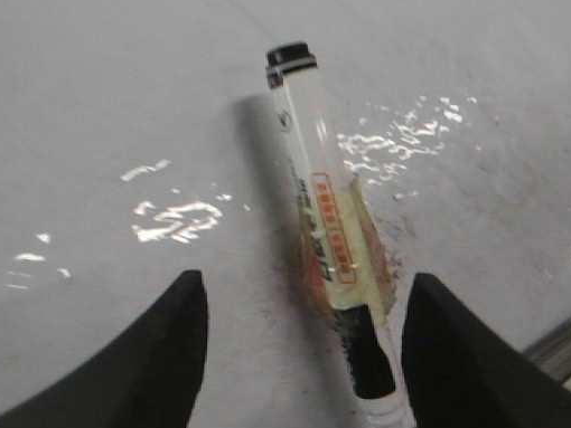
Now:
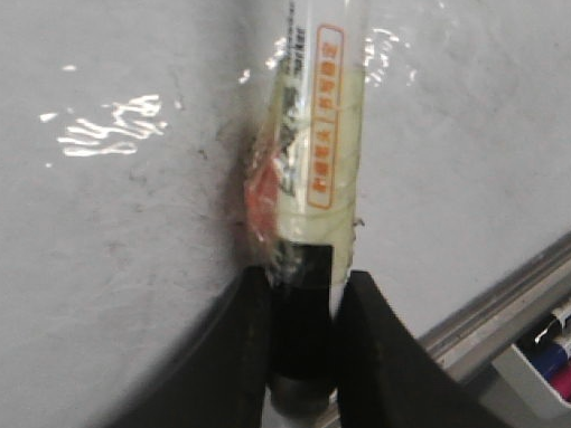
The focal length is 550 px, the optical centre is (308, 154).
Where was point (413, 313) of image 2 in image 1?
hidden
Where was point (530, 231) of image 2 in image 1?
[561, 300]
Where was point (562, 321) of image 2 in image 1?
out of view
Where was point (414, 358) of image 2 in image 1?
on the gripper
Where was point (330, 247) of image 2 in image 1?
moved
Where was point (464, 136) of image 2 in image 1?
[498, 227]
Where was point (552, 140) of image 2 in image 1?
out of view
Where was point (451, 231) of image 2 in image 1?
[495, 301]
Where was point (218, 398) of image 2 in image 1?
on the gripper
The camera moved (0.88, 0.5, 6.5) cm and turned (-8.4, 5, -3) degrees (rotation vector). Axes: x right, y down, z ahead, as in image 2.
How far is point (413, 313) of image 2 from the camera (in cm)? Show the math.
Match in image 1: hidden, so can't triangulate
Depth by eye ≈ 16.3 cm
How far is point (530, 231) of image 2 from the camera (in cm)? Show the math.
Match in image 1: (561, 300)
Lens distortion: small
With the camera's turn undone = (561, 300) rotated by (8.4, -5, 3) degrees = (493, 224)
Shift in x = 493 − 530 = -37 px
Pixels from centre = 493 − 308 = 185 px
Depth = (focal length × move right − pixels from centre × move ahead) ÷ shift = (550 × 0.88 − 185 × 6.5) ÷ (-37) = (484 − 1202.5) ÷ (-37) = -718.5 ÷ (-37) = 19.4 cm
